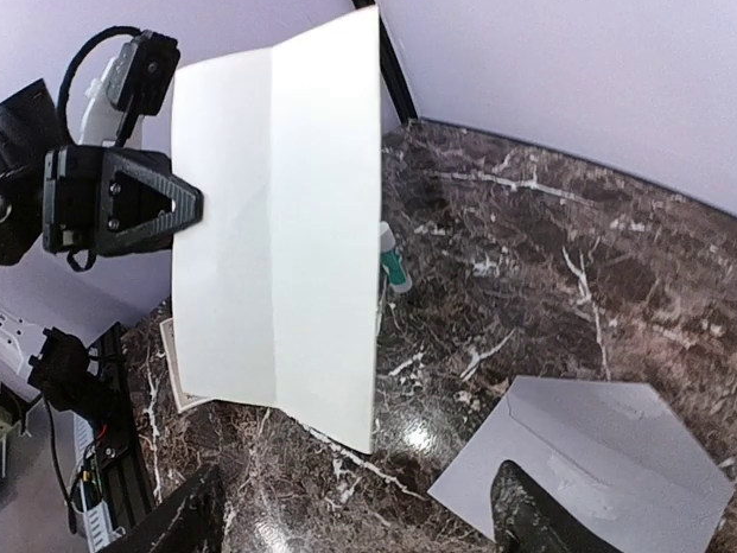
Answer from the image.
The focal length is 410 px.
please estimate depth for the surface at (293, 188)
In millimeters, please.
approximately 178 millimetres

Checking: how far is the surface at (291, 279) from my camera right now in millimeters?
approximately 185 millimetres

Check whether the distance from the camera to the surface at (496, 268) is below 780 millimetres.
yes

